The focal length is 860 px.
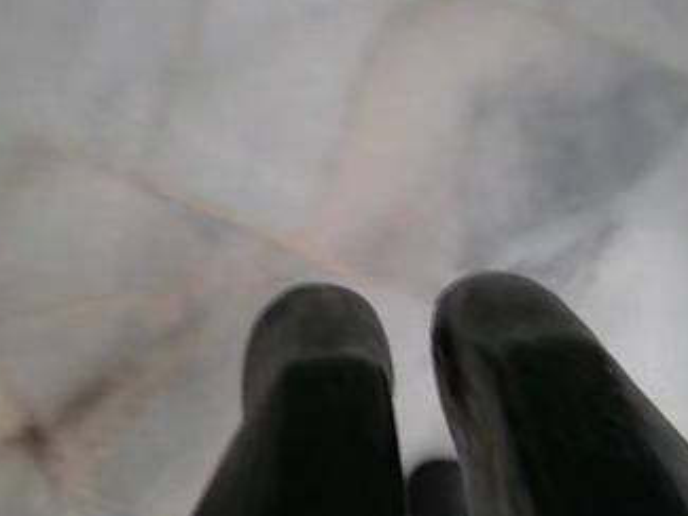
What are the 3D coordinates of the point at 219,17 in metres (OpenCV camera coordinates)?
(-0.104, -0.198, 0.709)

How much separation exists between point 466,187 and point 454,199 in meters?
0.01

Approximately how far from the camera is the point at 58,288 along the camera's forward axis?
26.71 inches

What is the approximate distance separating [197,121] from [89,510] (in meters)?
0.32

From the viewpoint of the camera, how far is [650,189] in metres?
0.67

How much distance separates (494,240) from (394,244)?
77mm

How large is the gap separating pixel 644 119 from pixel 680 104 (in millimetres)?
30

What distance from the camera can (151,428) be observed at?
2.160ft

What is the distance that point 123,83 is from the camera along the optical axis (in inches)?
27.85

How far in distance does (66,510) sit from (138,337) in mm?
145

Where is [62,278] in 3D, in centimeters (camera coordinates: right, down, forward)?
(-22.8, 1.7, 68.0)

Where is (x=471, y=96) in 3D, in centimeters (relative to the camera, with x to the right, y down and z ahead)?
(10.0, -12.8, 69.0)

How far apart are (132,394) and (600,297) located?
371mm

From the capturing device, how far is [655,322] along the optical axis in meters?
0.66

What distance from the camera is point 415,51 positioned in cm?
69.7

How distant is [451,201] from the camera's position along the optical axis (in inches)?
26.74

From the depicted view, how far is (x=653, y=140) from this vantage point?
2.228ft

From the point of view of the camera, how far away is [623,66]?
68.8 cm
